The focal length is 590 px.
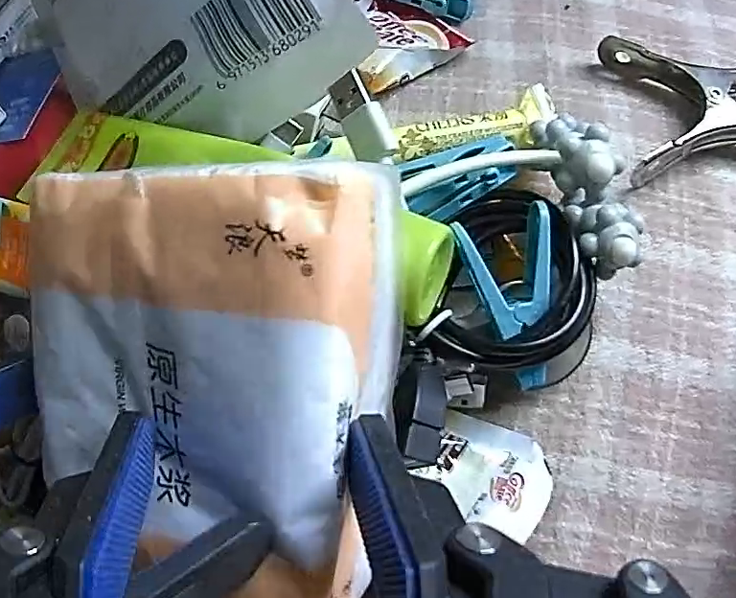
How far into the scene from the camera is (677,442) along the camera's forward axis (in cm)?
16.7

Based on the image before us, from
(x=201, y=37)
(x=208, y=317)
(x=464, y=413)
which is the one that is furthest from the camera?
(x=464, y=413)

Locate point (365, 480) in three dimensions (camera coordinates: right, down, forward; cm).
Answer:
(0.0, 3.2, 10.3)

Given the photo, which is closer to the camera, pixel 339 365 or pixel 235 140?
pixel 339 365

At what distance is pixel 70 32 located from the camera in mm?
181

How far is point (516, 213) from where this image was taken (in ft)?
0.563

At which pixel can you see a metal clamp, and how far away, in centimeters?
(723, 111), 18.1 centimeters

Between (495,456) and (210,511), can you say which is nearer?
(210,511)

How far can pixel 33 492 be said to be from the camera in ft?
0.595

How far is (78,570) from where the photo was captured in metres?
0.066

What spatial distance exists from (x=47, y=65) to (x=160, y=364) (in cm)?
16.9

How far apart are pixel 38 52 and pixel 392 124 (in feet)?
0.520

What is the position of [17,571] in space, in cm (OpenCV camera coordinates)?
(-4.4, 3.7, 6.2)

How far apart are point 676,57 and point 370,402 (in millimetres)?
197

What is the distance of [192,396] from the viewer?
0.357 ft

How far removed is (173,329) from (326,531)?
0.165 ft

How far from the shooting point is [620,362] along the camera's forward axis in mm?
178

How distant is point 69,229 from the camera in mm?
113
